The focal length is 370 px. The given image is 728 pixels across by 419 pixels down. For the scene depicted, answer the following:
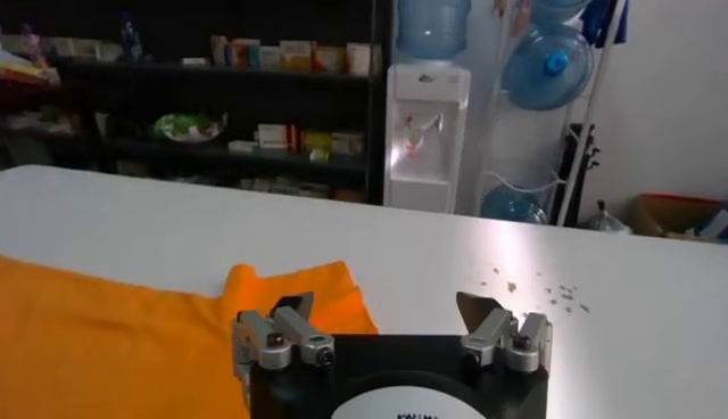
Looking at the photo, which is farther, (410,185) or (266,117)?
(266,117)

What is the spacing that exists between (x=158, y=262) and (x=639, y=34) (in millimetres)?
1831

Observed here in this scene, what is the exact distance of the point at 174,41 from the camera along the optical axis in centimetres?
187.7

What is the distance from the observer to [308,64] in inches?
65.58

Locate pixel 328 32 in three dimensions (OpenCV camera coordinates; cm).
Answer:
(-18.3, -81.5, 169.4)

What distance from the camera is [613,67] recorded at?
152.6 cm

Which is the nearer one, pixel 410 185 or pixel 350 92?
pixel 410 185

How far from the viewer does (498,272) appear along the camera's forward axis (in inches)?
16.50

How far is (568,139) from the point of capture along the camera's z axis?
1.594 meters

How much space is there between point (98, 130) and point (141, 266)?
68.80 inches

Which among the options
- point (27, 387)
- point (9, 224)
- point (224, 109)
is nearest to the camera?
point (27, 387)

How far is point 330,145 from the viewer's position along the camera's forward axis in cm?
179.2

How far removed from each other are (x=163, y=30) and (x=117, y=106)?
548 millimetres

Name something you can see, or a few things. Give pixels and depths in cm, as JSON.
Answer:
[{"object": "shirt", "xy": [126, 330], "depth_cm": 33.5}]

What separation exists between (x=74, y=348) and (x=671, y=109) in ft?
6.668

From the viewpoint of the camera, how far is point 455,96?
134.3cm

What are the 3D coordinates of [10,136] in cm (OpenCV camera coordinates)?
(-196.7, -41.2, 203.6)

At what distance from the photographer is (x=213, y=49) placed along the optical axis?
180.3 cm
